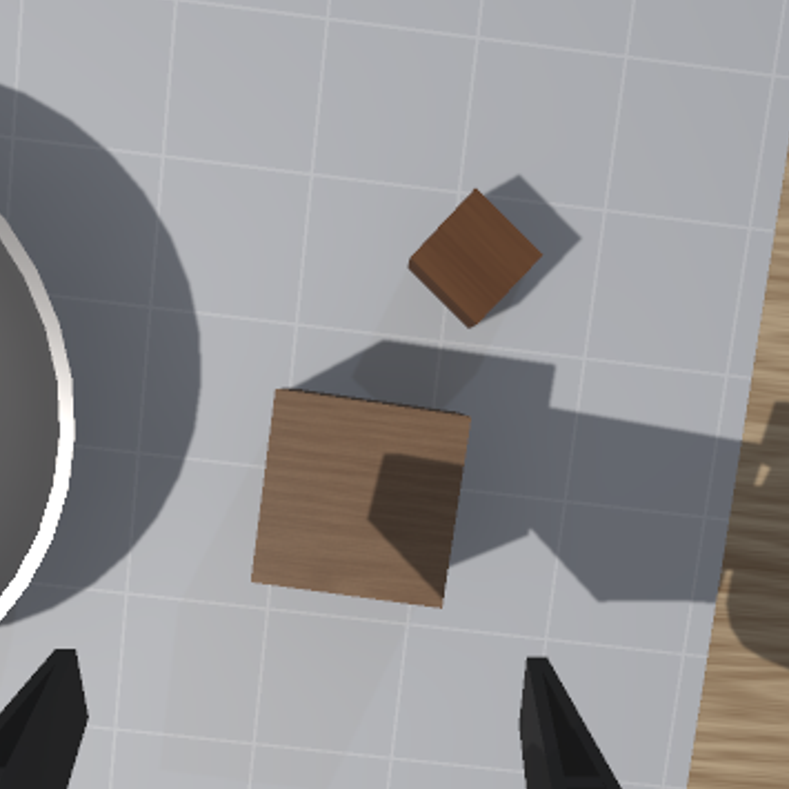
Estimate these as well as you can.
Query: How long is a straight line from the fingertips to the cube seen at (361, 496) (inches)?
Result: 3.1 inches
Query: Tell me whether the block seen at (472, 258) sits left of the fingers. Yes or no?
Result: no
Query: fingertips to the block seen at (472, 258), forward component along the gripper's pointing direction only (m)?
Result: 0.117 metres
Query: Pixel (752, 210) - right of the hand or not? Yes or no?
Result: yes
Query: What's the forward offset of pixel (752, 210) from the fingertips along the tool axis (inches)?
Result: 5.6 inches
